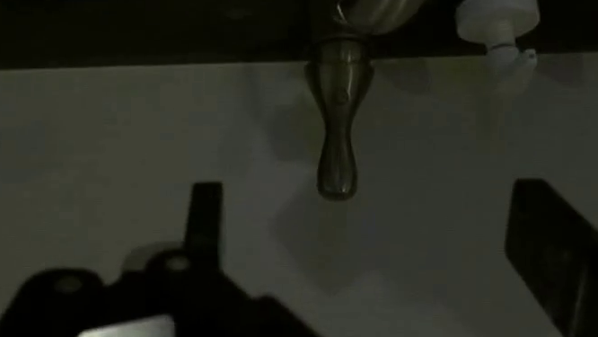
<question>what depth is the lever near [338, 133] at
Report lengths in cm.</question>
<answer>45.0</answer>
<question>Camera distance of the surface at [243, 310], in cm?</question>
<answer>9.9</answer>
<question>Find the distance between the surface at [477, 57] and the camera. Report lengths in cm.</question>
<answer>59.1</answer>
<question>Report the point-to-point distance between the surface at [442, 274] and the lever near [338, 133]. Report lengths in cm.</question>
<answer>16.4</answer>
